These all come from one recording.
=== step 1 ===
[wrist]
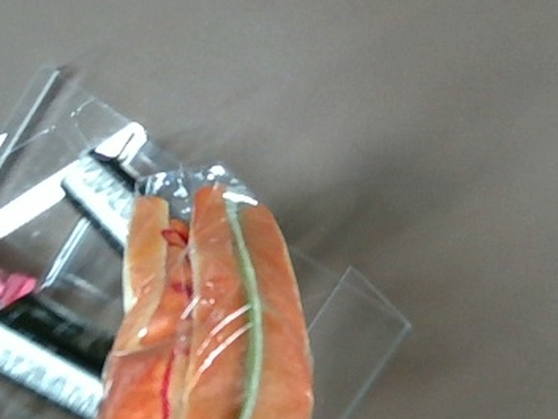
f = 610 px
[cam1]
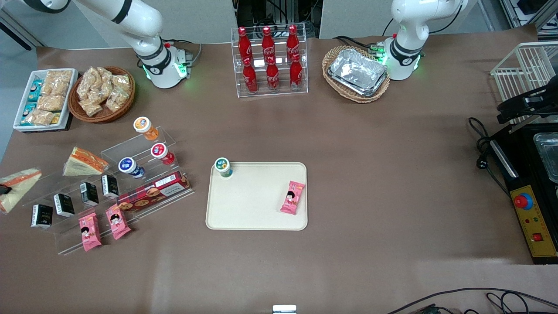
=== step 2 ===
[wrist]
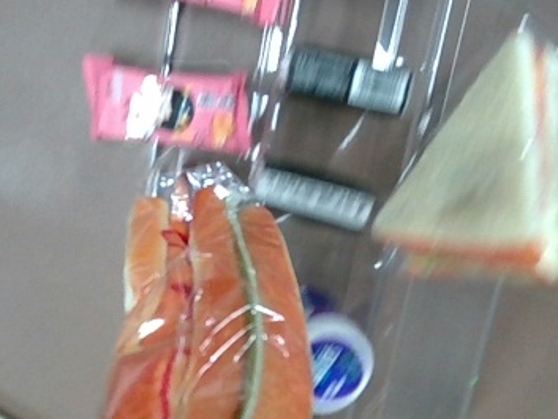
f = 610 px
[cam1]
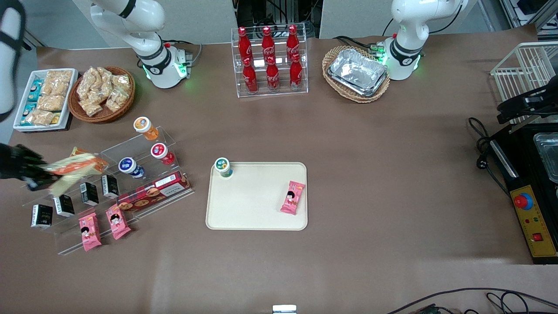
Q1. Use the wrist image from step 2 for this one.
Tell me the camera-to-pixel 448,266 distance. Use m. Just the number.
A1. 0.339

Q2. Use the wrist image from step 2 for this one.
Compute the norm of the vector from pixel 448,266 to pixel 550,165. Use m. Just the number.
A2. 0.077

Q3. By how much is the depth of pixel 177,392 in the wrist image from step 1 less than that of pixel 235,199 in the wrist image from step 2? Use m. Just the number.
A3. 0.045

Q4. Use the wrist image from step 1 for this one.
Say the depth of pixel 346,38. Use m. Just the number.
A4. 0.406

